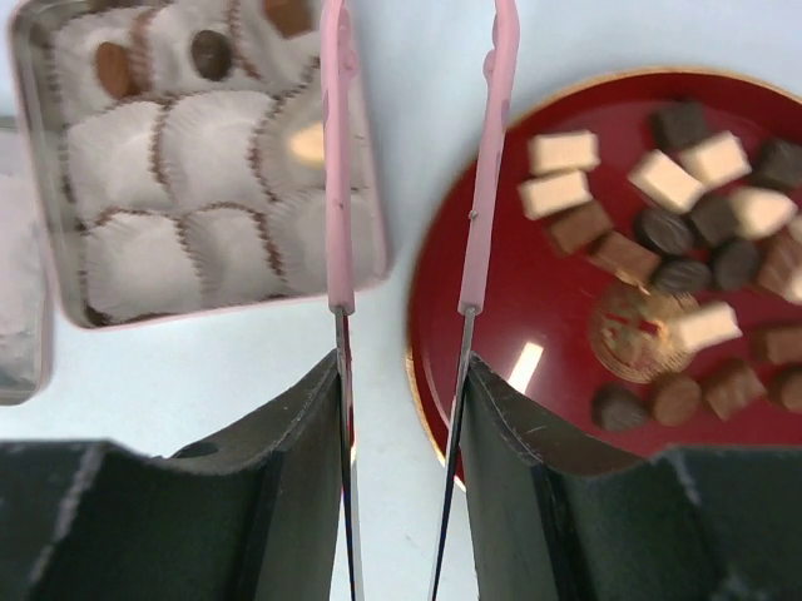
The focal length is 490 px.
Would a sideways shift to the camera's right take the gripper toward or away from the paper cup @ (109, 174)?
away from

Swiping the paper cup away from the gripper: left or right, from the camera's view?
left

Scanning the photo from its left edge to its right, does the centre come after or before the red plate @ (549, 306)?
before

